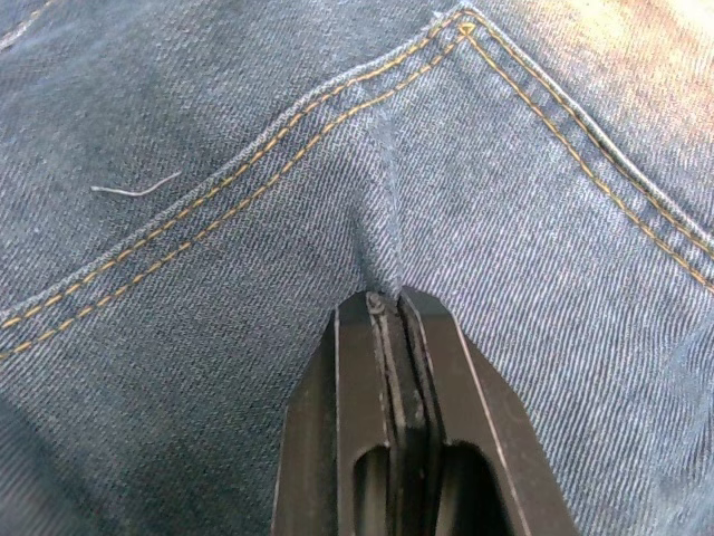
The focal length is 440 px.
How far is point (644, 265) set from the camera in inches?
4.15

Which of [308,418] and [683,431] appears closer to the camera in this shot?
[308,418]

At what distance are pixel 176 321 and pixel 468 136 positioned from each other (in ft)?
0.271

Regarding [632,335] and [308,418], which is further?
[632,335]

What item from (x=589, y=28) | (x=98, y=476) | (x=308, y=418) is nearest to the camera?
(x=308, y=418)

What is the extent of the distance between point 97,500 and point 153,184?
67 mm

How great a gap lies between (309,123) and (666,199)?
9.0cm

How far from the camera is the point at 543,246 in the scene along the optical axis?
10.5cm

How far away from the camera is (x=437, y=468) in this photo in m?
0.060

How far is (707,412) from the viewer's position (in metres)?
0.099

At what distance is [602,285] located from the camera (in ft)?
0.341

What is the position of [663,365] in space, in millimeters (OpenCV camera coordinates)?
(70, 23, 98)

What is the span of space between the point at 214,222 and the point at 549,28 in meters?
0.103

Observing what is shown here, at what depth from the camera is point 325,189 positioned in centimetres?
10.0

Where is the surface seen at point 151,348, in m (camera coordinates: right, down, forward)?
(-0.044, 0.018, 0.094)

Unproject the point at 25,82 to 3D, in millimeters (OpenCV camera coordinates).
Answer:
(-88, -48, 116)

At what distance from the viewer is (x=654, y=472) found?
9.1cm

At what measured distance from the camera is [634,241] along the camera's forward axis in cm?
10.7

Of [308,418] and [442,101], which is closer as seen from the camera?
[308,418]

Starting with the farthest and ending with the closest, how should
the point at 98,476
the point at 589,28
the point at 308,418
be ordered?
the point at 589,28, the point at 98,476, the point at 308,418

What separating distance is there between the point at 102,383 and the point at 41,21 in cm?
10.5

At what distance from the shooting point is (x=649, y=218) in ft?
0.352

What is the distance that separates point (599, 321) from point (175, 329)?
3.78 inches
